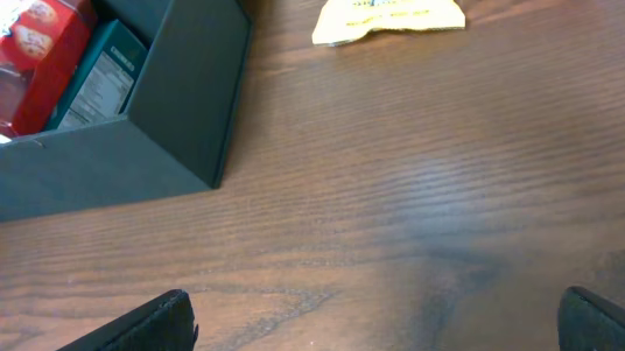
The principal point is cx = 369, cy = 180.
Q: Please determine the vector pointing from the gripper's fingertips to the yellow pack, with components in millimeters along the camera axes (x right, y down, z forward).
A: (9, -166, 181)
